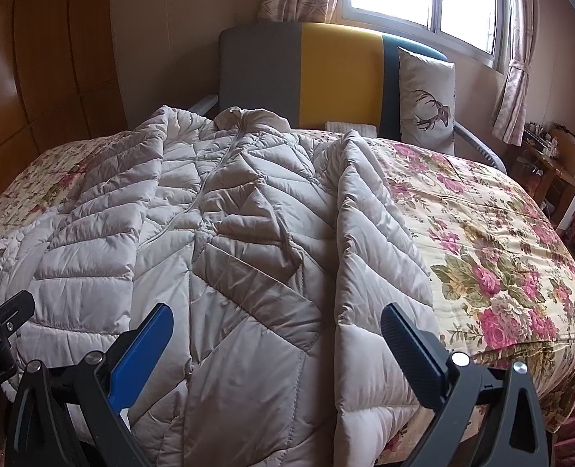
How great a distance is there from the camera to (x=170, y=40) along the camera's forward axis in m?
1.01

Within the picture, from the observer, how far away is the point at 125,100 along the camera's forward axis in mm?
1245

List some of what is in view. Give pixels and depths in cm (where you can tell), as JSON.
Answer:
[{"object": "deer cushion", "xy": [427, 98], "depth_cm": 84.8}, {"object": "cluttered side table", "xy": [553, 159]}, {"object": "floral quilt", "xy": [500, 249]}]

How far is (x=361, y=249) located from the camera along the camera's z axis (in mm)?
154

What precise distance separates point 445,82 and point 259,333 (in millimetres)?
1243

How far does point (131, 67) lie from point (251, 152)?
4.961ft

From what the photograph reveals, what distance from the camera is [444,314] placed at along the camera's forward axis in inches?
8.55

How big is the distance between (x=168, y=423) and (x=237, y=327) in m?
0.09

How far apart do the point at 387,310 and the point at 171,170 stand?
0.34 meters

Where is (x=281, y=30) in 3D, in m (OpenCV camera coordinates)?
(-0.014, -0.908, 0.854)

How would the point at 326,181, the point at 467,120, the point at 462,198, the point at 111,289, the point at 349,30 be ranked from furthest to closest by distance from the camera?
1. the point at 467,120
2. the point at 349,30
3. the point at 462,198
4. the point at 326,181
5. the point at 111,289

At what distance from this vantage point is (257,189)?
9.93 inches

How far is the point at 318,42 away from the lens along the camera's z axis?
0.87m

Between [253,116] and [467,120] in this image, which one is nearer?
[253,116]

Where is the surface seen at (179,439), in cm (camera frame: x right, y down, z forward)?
(-6.8, 13.6, 11.1)

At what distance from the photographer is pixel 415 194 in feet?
1.29

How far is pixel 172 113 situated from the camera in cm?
37.8

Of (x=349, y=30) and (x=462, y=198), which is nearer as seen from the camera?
(x=462, y=198)
